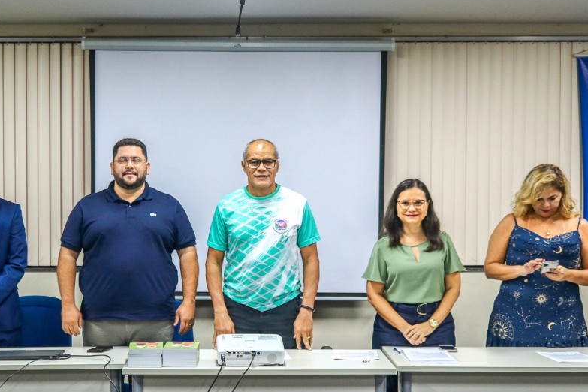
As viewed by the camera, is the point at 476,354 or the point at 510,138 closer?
the point at 476,354

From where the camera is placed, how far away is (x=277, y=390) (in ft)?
10.1

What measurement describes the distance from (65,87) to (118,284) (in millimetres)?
1826

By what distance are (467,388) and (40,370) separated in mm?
1874

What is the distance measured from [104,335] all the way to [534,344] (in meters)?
2.15

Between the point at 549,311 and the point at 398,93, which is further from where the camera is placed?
the point at 398,93

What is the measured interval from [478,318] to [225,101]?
7.42ft

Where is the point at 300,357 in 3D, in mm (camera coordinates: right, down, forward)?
(31, 744, 3259)

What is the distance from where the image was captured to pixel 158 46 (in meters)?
4.69

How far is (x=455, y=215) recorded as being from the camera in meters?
4.94

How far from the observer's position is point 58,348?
3.22 meters

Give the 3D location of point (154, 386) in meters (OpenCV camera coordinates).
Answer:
(-0.61, 0.83, 3.04)

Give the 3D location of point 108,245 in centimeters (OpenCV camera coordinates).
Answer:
(-94, 25, 356)

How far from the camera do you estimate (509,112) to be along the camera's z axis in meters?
4.96

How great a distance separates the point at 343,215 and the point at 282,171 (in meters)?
0.51

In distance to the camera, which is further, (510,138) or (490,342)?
(510,138)

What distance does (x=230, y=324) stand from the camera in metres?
3.48

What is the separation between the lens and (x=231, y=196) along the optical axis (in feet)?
12.1

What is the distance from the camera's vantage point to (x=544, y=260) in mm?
3449

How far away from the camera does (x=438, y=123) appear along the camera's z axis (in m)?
4.93

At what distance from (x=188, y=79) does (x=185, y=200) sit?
2.64 ft
